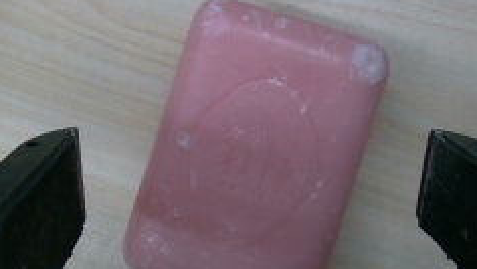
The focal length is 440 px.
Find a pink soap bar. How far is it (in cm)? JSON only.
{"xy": [255, 158], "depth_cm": 11.0}
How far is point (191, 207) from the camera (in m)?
0.11
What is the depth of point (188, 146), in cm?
11.1
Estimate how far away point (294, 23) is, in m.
0.11
